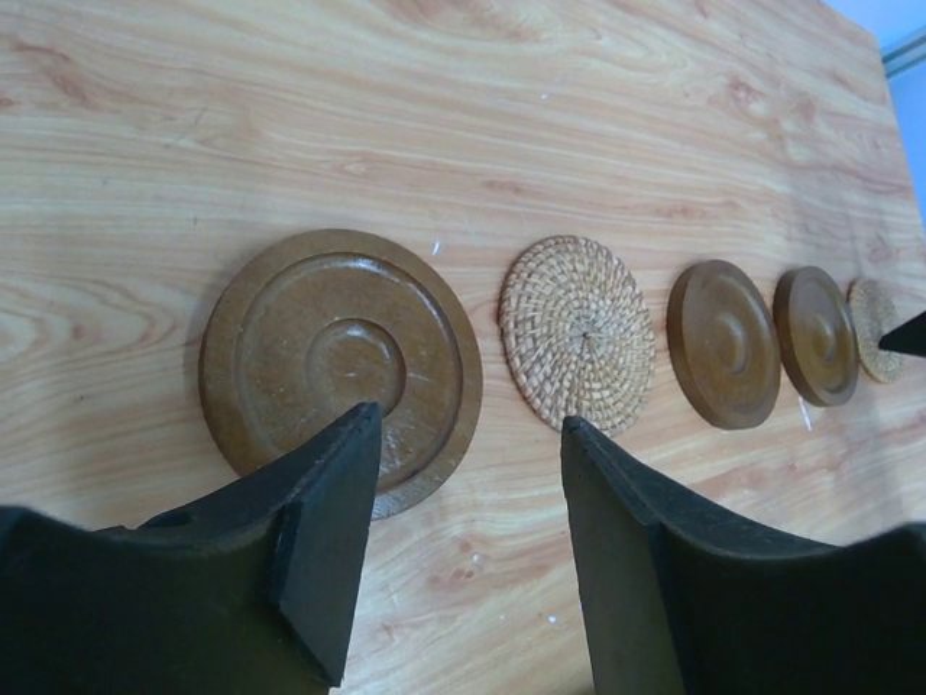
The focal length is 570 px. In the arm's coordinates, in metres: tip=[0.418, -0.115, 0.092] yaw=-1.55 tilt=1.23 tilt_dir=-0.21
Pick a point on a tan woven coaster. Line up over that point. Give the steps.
Tan woven coaster: pixel (573, 314)
Spot straight below the gripper: (353, 449)
Error right in the image ≈ 0.108 m
Error up in the image ≈ 0.077 m
Image right, in the arm's axes = (cos(yaw), sin(yaw)) = (cos(-1.55), sin(-1.55)) = (0.021, -1.000)
Image up, in the arm's axes = (-sin(yaw), cos(yaw)) = (1.000, 0.021)
Move = error right × image right + error up × image up = 0.108 × (0.021, -1.000) + 0.077 × (1.000, 0.021) = (0.079, -0.106) m
New position = tip + move = (0.418, -0.115) + (0.079, -0.106) = (0.497, -0.221) m
Distance to move = √(0.079² + (-0.106)²) = 0.132 m
Lined up to begin with (within 0.02 m)? 0.132 ≥ 0.02, so no
